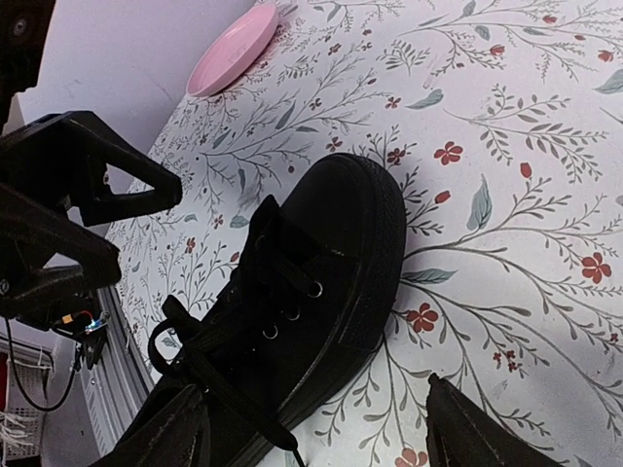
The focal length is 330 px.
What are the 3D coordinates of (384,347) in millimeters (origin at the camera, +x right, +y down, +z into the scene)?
(36, 59, 161)

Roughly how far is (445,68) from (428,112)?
0.042 m

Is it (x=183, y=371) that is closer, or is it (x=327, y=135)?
(x=183, y=371)

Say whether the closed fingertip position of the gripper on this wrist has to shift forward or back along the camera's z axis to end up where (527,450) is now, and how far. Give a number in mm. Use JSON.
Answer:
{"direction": "back", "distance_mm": 43}

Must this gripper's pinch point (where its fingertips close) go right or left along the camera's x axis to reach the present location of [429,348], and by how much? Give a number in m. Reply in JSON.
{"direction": "right", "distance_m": 0.054}

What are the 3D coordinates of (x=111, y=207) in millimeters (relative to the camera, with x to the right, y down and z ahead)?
(-113, -13, 163)

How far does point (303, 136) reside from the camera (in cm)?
27.4

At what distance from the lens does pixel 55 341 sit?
587 mm

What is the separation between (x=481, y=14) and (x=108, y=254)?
0.292 metres

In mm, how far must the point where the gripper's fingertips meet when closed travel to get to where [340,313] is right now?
56

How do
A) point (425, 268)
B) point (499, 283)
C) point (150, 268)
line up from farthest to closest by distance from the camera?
point (150, 268), point (425, 268), point (499, 283)

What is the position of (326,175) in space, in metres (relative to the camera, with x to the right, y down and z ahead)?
(0.007, -0.028, 0.166)

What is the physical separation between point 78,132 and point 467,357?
0.221 meters

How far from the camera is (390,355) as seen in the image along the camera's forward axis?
0.157m

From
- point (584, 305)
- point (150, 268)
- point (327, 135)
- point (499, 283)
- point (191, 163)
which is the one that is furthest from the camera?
point (191, 163)

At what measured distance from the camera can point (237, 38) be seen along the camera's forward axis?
0.500 metres

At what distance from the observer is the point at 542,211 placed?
134 mm

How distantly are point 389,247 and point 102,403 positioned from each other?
0.418 m

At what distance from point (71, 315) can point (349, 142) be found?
1.550 ft

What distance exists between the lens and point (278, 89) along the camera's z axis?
1.110ft

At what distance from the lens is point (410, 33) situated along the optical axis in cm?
24.4

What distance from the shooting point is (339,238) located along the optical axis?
152 mm

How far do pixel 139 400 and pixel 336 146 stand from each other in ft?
1.023

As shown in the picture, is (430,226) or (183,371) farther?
(430,226)

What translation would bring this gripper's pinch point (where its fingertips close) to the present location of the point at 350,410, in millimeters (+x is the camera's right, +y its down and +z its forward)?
(19, 41, 63)

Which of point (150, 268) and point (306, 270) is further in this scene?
point (150, 268)

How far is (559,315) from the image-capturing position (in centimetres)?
11.3
